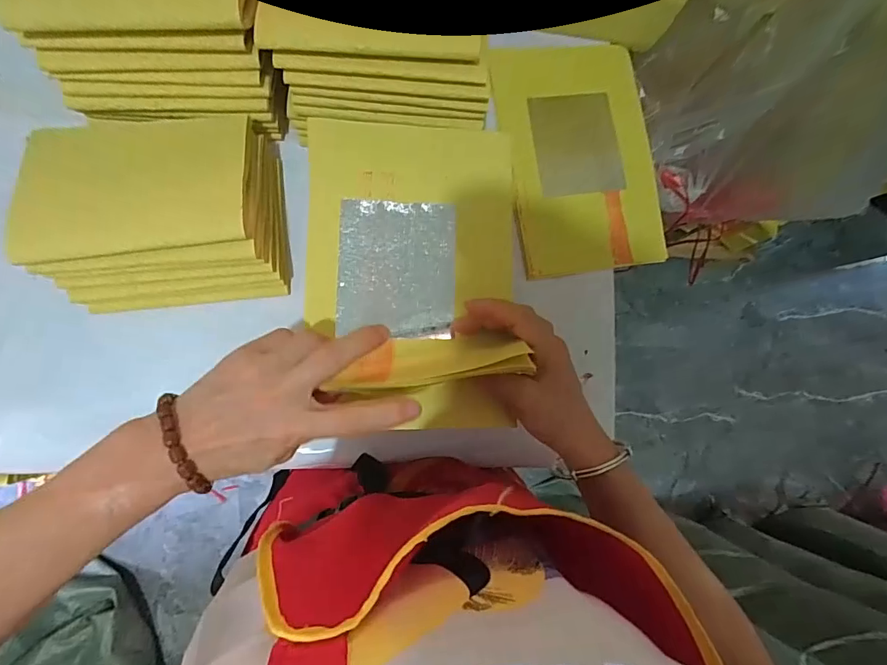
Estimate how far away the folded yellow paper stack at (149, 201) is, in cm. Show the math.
Opposite edges: (7, 216), (287, 216)
True span ~ 22.2 cm
Span in pixels = 287 - 7 = 280 px
Focal length ~ 460 px
Depth = focal length * true span / span in pixels = 460 * 22.2 / 280 = 36.5 cm
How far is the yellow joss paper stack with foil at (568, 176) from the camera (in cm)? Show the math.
Opposite edges: (558, 46), (595, 271)
True span ~ 22.6 cm
Span in pixels = sqrt((595 - 558)**2 + (271 - 46)**2) = 228 px
Depth = focal length * true span / span in pixels = 460 * 22.6 / 228 = 45.6 cm
